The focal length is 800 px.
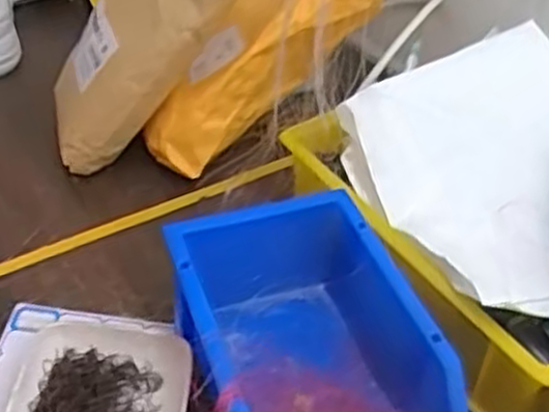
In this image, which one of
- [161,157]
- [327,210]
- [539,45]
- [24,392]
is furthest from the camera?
[161,157]

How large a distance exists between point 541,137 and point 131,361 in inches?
11.75

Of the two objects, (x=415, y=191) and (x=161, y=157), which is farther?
(x=161, y=157)

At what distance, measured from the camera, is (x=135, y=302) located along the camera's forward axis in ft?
1.755

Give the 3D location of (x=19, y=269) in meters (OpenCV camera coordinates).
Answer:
(-0.178, 0.044, 0.547)

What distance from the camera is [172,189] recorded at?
619mm

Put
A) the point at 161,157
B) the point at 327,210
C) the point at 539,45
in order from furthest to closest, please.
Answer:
1. the point at 161,157
2. the point at 539,45
3. the point at 327,210

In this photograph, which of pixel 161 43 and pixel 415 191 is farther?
pixel 161 43

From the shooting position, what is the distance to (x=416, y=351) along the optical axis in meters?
0.439

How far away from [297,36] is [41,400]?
0.307 meters

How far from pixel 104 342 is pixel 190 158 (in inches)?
6.65

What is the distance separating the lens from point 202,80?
0.615m

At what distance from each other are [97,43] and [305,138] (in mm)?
182

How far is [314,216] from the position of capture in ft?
1.638

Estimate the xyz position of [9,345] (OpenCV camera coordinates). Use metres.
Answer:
(-0.169, 0.088, 0.502)

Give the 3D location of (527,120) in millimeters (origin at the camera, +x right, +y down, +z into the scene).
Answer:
(165, -56, 537)

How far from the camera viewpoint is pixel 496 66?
1.831 feet

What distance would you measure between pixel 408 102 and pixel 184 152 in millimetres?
172

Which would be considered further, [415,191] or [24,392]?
[415,191]

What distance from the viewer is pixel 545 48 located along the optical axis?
55.7cm

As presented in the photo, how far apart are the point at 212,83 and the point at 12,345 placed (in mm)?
234

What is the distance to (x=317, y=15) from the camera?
1.879 feet

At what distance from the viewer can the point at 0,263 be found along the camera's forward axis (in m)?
0.544
